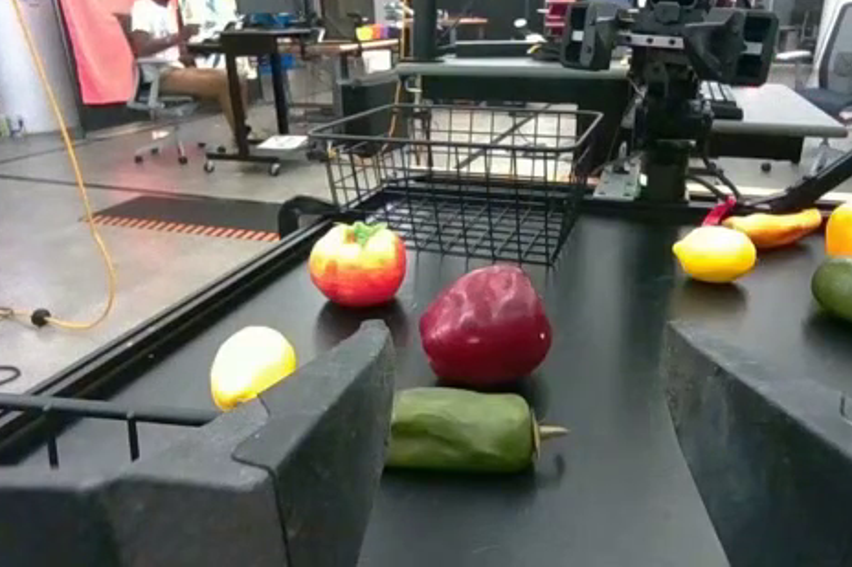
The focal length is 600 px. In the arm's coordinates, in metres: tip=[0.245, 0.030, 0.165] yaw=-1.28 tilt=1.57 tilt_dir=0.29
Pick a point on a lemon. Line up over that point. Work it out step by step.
Lemon: at (252, 366)
Where the gripper would land: below the picture
Gap right in the picture ≈ -0.145 m
Gap up in the picture ≈ 0.212 m
Picture right, in the arm's axes = (cos(yaw), sin(yaw)) = (cos(-1.28), sin(-1.28)) = (0.287, -0.958)
Picture up, in the arm's axes = (-sin(yaw), cos(yaw)) = (0.958, 0.287)
Move = gap right × picture right + gap up × picture up = -0.145 × (0.287, -0.958) + 0.212 × (0.958, 0.287) = (0.161, 0.200) m
Target = tip + move = (0.245, 0.030) + (0.161, 0.200) = (0.406, 0.230) m
Length of the move = √(0.161² + 0.200²) = 0.257 m
Already lined up (within 0.02 m)? 0.257 ≥ 0.02, so no
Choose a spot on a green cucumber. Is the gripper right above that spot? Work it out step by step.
Green cucumber: at (463, 430)
Where the gripper would land: below the picture
Gap right in the picture ≈ -0.018 m
Gap up in the picture ≈ 0.167 m
Picture right, in the arm's axes = (cos(yaw), sin(yaw)) = (cos(-1.28), sin(-1.28)) = (0.287, -0.958)
Picture up, in the arm's axes = (-sin(yaw), cos(yaw)) = (0.958, 0.287)
Move = gap right × picture right + gap up × picture up = -0.018 × (0.287, -0.958) + 0.167 × (0.958, 0.287) = (0.155, 0.065) m
Target = tip + move = (0.245, 0.030) + (0.155, 0.065) = (0.400, 0.095) m
Length of the move = √(0.155² + 0.065²) = 0.168 m
Lined up (within 0.02 m)? 0.168 ≥ 0.02, so no
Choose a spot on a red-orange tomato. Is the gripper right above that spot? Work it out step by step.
Red-orange tomato: at (357, 263)
Where the gripper would land: below the picture
Gap right in the picture ≈ -0.109 m
Gap up in the picture ≈ 0.350 m
Picture right, in the arm's axes = (cos(yaw), sin(yaw)) = (cos(-1.28), sin(-1.28)) = (0.287, -0.958)
Picture up, in the arm's axes = (-sin(yaw), cos(yaw)) = (0.958, 0.287)
Move = gap right × picture right + gap up × picture up = -0.109 × (0.287, -0.958) + 0.350 × (0.958, 0.287) = (0.304, 0.205) m
Target = tip + move = (0.245, 0.030) + (0.304, 0.205) = (0.549, 0.235) m
Length of the move = √(0.304² + 0.205²) = 0.367 m
Lined up (within 0.02 m)? 0.367 ≥ 0.02, so no
